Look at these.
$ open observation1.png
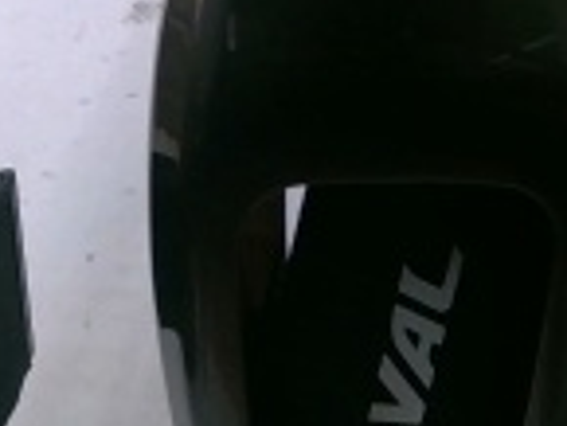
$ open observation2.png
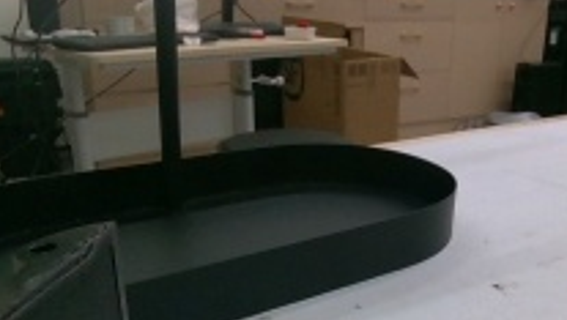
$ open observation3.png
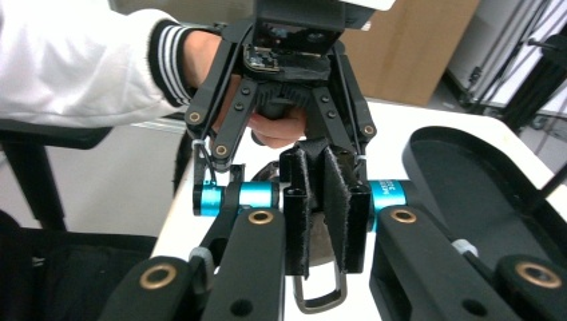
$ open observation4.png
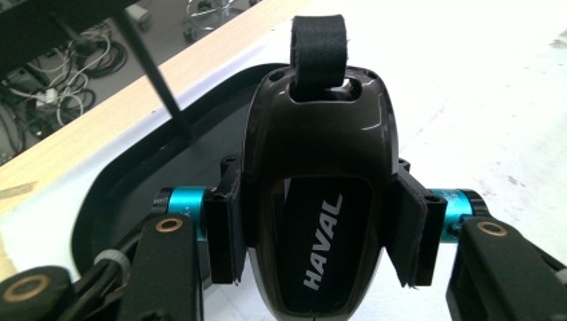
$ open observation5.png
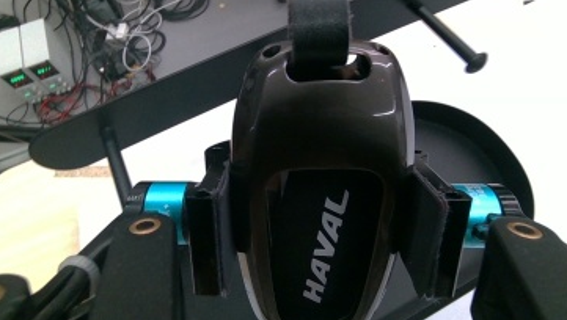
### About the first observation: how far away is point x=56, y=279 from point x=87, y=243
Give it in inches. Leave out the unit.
0.7

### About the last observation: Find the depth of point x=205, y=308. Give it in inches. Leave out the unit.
10.5

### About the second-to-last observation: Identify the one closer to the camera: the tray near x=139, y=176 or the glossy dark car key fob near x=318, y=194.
glossy dark car key fob

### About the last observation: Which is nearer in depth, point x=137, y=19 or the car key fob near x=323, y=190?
car key fob near x=323, y=190

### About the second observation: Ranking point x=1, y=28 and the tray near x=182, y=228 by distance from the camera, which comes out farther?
point x=1, y=28

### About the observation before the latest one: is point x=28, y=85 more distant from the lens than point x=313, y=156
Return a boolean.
True

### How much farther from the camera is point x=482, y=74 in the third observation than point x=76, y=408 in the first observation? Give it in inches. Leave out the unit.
72.9

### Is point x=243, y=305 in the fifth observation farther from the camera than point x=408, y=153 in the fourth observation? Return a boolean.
False

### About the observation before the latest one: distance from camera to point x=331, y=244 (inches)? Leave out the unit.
3.3

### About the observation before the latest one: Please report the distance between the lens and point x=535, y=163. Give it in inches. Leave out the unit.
11.9

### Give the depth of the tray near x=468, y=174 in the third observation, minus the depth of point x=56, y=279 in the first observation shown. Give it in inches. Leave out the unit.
6.0

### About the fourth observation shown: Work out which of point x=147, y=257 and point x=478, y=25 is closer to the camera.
point x=147, y=257

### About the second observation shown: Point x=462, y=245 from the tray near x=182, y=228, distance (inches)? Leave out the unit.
6.6

